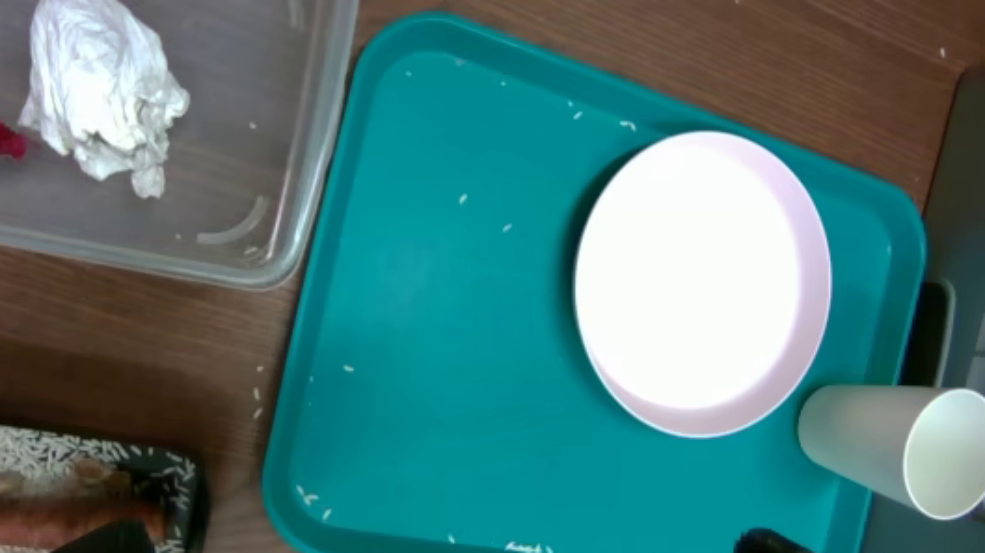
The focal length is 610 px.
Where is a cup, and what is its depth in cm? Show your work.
Pixel: (909, 438)
Opposite edges: (897, 502), (902, 388)
Size in the image = sqrt((902 - 897)**2 + (502 - 388)**2) = 114 px
Actual size ~ 6.7 cm
Depth = focal length * actual size / size in the image = 610 * 6.7 / 114 = 35.9 cm
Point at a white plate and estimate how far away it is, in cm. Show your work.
Pixel: (701, 261)
Opposite edges: (702, 133), (702, 436)
Size in the image = 436 - 133 = 303 px
Actual size ~ 18.8 cm
Depth = focal length * actual size / size in the image = 610 * 18.8 / 303 = 37.8 cm
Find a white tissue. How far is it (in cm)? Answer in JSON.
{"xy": [105, 103], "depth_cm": 25.7}
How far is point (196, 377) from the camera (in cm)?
31.6
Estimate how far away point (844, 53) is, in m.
0.412
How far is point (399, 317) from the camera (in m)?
0.339
